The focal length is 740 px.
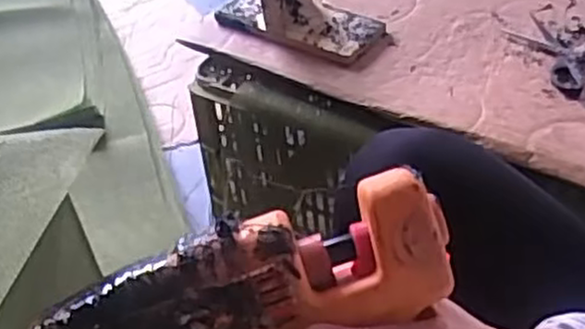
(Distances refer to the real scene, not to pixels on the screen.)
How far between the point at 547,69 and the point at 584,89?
1.82 inches

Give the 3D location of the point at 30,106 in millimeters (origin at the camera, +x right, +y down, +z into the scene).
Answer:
(-463, -105, 1347)

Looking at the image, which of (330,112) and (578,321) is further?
(330,112)

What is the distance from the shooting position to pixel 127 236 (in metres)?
1.05

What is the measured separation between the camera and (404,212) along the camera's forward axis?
0.27 m

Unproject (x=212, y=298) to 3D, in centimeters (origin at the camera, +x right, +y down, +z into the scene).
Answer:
(-2.9, 4.8, 27.3)

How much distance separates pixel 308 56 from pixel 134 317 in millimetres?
576

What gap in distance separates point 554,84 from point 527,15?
0.14m

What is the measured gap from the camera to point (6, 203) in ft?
1.18

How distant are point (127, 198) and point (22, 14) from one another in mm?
595

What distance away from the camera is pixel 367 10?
87.9 centimetres

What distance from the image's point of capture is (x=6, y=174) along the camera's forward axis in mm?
380

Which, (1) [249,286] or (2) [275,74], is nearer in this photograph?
(1) [249,286]

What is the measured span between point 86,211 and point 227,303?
0.86 meters

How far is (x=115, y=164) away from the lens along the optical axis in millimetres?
1165

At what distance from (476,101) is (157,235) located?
516 mm

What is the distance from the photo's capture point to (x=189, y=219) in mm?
1090

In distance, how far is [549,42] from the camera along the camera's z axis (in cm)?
80.0

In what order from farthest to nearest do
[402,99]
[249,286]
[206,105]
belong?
[206,105] → [402,99] → [249,286]

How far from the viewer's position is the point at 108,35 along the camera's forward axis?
147.3 centimetres

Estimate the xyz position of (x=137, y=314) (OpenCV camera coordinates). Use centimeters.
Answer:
(-5.5, 5.3, 27.3)

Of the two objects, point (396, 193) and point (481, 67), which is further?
point (481, 67)

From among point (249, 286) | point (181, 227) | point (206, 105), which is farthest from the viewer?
point (181, 227)
